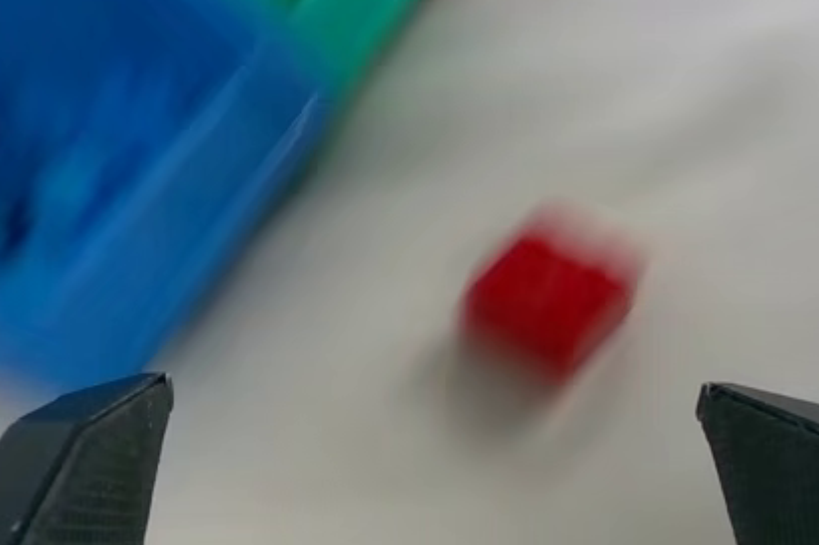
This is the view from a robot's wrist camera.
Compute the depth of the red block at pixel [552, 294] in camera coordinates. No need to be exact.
19cm.
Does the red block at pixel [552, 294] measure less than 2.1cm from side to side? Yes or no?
No.
